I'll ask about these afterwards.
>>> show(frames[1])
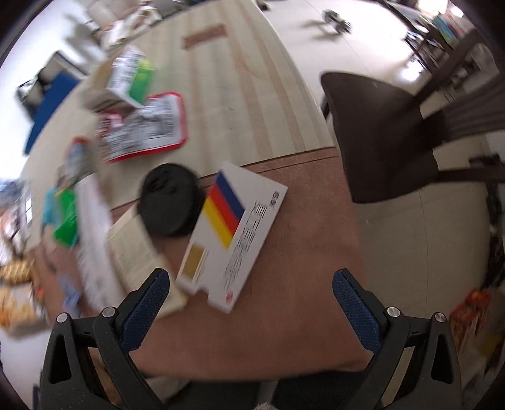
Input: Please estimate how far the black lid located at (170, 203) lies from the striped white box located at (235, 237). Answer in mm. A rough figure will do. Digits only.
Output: 78
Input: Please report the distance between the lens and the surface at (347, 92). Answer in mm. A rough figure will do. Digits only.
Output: 459
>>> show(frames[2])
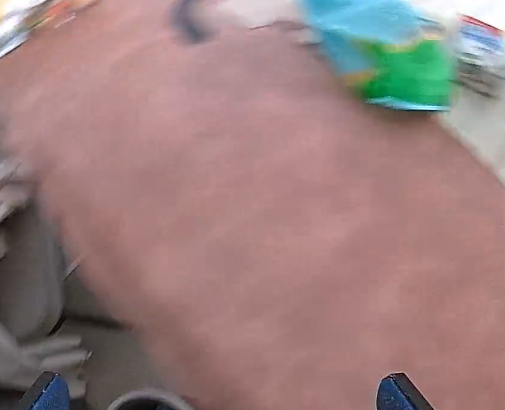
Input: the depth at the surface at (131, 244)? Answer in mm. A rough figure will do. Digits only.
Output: 292
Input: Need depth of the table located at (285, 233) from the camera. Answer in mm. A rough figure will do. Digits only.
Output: 276
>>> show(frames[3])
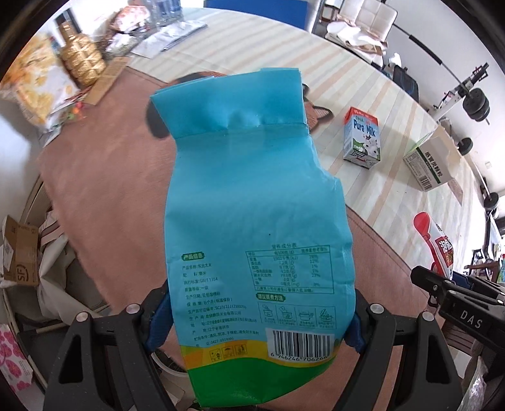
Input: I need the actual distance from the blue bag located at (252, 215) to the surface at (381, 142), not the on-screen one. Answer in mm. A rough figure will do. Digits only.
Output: 333
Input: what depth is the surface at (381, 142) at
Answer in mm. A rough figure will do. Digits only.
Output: 289
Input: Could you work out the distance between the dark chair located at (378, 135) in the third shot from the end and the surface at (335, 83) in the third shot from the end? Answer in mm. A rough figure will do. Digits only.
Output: 209
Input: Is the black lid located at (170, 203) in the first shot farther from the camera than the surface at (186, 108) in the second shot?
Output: No
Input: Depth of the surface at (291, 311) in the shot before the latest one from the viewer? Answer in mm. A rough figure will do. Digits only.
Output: 252
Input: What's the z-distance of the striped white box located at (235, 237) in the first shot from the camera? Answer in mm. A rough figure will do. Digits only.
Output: 190
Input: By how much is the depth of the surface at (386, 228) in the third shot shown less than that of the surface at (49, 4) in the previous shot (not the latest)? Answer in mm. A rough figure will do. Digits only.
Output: 216
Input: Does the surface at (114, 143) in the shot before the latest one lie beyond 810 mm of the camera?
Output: No
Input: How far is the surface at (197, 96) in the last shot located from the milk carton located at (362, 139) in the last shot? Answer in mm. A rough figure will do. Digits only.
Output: 258
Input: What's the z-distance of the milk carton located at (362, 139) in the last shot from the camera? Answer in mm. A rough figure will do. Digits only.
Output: 252
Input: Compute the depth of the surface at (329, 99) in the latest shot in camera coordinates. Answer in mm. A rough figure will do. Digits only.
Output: 308
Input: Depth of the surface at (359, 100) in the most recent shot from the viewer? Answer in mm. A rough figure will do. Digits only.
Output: 314
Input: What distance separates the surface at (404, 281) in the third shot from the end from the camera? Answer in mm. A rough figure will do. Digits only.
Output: 782
